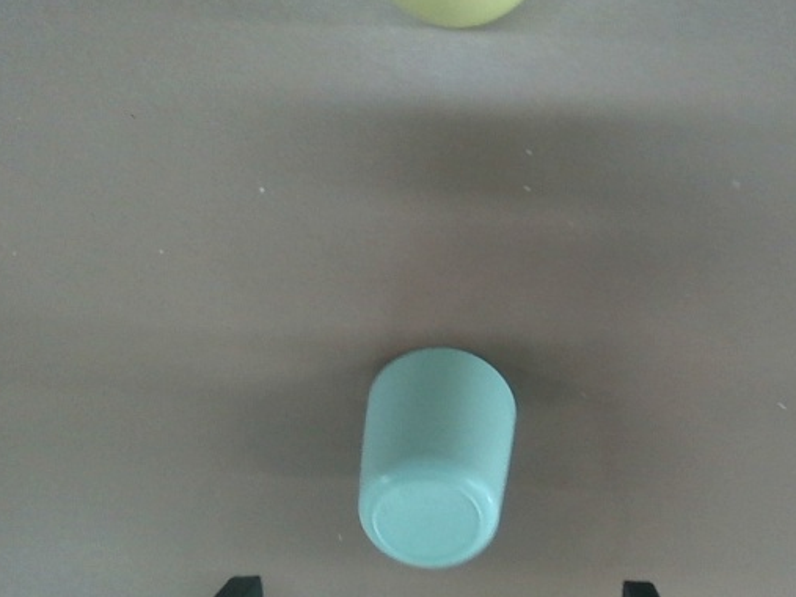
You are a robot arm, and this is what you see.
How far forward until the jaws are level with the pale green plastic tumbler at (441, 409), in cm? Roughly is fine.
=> 10
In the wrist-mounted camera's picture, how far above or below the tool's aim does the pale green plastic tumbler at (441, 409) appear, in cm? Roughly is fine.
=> 3 up
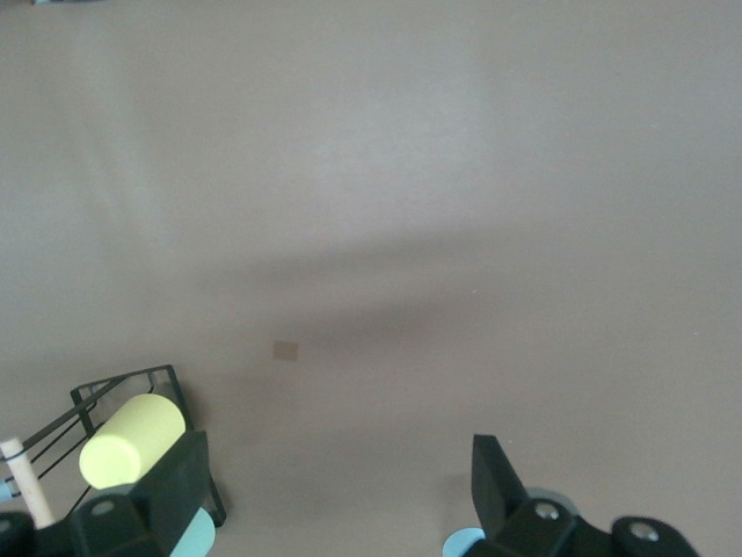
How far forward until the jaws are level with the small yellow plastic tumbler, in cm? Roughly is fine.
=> 28
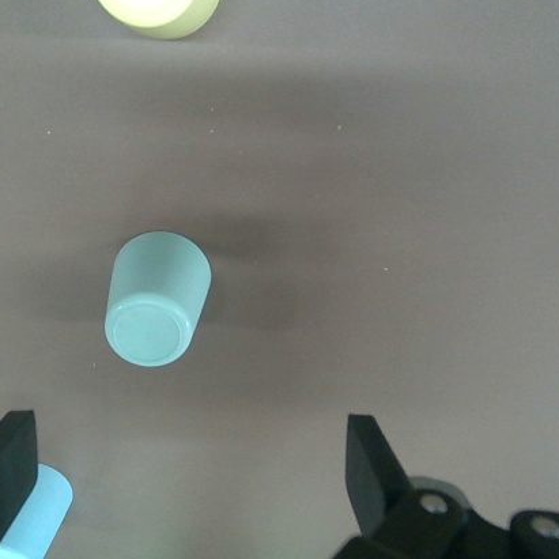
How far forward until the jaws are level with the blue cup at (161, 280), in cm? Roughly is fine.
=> 19
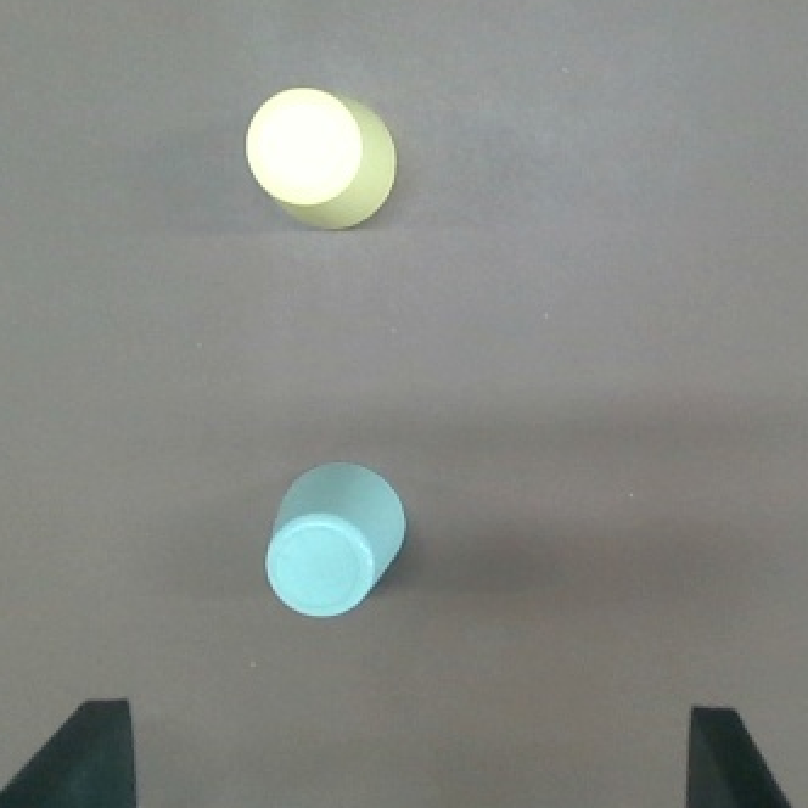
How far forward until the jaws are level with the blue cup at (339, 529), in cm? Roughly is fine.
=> 32
